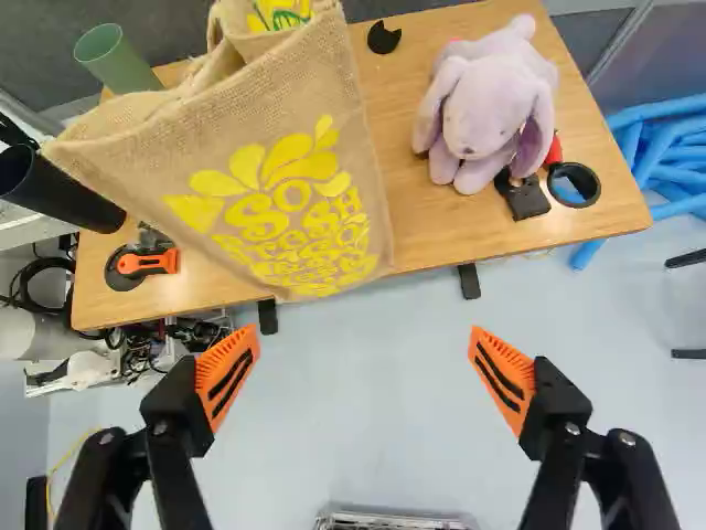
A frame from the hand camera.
What's the distance to the surface at (173, 97) from the camera position, in centimeters? Digits only.
19.6

What's the distance to the surface at (622, 393) from the camera position, in centimeters? Digits only.
99.2

What's the distance to the surface at (386, 75) from the camera position, in centimeters? Digits only.
55.9

What's the distance to the surface at (200, 182) from the camera position, in centimeters? Digits only.
18.5

What's the distance to the surface at (652, 243) from the camera position, in centimeters? Digits only.
112.8

What's the distance to the surface at (103, 458) from the camera position, in centimeters? Digits only.
9.1

In the actual world, the surface at (652, 243) is how far from the surface at (303, 307), in centimeters? Digits only.
157.4

